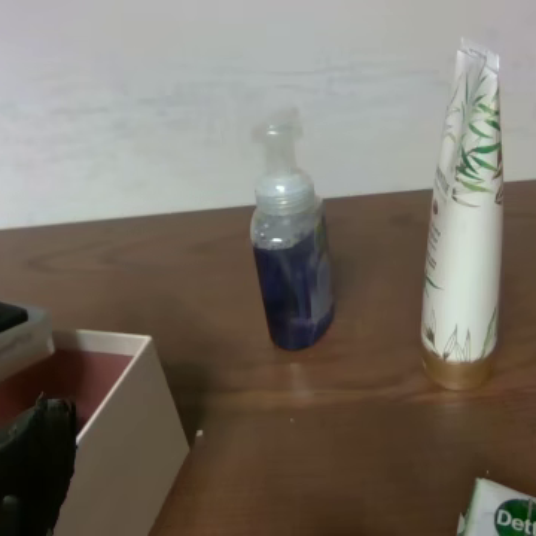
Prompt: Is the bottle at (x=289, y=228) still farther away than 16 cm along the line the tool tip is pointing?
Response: yes

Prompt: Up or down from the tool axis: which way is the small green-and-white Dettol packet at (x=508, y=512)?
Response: To aim directly at the small green-and-white Dettol packet at (x=508, y=512), the end effector must shift, in its own frame, down.

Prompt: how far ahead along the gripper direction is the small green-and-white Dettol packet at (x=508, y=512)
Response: Looks like 7.9 cm.

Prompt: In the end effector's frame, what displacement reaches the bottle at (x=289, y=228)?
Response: In the end effector's frame, the offset from the fingertips to the bottle at (x=289, y=228) is 1.5 cm to the left, 4.1 cm down and 23.5 cm forward.

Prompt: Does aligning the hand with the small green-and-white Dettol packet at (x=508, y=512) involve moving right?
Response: yes

